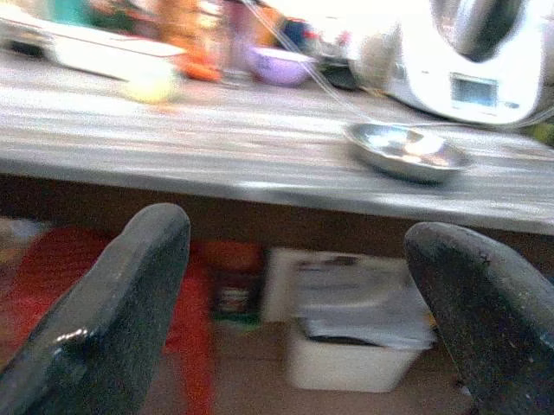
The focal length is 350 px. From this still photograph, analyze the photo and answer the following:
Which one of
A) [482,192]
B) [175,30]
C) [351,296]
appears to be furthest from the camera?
[351,296]

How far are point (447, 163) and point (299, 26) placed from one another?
1.904 feet

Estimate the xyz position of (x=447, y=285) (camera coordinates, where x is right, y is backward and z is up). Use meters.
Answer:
(0.040, -0.084, -0.019)

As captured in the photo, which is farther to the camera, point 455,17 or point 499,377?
point 455,17

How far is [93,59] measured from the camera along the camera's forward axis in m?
0.591

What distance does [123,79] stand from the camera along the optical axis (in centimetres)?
59.7

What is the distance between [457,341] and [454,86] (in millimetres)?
784

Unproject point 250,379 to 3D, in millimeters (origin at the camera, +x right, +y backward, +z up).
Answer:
(-79, -926, -460)

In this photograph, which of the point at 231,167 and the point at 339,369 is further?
the point at 339,369

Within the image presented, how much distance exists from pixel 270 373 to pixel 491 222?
2.512ft

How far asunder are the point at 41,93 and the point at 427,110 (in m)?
0.690

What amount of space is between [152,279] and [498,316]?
0.069 meters

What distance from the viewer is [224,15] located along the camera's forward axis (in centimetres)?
60.6

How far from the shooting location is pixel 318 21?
0.883 metres

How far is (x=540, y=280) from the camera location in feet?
0.215

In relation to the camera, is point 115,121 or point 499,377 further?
point 115,121

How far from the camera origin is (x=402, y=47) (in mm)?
765

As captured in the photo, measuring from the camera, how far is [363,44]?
0.881 m

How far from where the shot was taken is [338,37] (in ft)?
2.860

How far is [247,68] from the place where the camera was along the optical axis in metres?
0.675

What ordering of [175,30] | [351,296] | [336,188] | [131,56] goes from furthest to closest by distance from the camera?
[351,296], [175,30], [131,56], [336,188]

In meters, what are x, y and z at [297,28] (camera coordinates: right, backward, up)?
(0.042, -0.852, 0.436)

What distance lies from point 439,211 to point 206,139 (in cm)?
27.4
